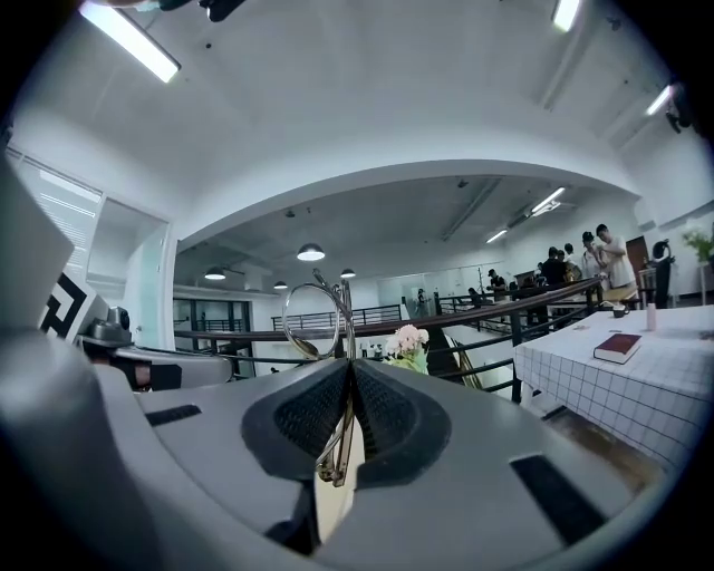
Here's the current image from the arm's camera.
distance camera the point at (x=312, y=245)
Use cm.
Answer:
291.4 centimetres
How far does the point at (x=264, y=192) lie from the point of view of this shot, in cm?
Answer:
135.2 centimetres
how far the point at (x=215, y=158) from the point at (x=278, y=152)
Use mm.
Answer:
1224 millimetres
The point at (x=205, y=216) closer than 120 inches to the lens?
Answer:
yes
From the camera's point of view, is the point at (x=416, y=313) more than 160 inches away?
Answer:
yes
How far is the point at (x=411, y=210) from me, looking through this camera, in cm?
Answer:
380.3 centimetres
